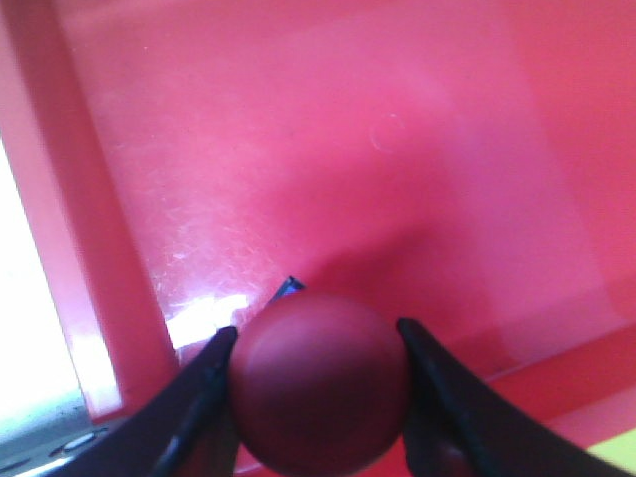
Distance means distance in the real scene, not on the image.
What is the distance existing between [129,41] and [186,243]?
0.09 meters

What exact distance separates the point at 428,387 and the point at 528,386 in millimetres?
126

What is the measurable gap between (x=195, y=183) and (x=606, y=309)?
0.579 ft

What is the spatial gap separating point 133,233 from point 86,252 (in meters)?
0.03

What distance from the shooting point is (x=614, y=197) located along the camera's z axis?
8.28 inches

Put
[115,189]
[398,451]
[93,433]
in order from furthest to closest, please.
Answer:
[115,189], [93,433], [398,451]

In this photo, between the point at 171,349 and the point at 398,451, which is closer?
the point at 398,451

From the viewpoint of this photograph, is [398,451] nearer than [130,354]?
Yes

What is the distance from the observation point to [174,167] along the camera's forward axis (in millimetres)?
200

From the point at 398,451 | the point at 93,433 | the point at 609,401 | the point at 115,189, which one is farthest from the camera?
the point at 115,189

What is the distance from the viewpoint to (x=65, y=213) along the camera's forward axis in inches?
6.65

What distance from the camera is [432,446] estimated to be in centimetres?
6.9

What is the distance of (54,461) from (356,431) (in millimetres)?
82

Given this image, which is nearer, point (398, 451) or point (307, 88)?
point (398, 451)

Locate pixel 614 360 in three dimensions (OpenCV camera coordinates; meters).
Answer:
(0.112, 0.046, 0.189)

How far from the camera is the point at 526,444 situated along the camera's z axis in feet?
0.22

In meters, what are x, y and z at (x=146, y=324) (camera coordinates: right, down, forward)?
(-0.066, 0.033, 0.190)

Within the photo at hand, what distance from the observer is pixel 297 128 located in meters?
0.20

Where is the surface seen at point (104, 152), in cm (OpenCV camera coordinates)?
(-8.6, -3.5, 19.7)

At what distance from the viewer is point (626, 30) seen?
21.6 cm

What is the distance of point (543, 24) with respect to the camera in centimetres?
21.4

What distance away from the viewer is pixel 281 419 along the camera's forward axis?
9.0 cm

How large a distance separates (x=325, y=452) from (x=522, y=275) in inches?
5.82
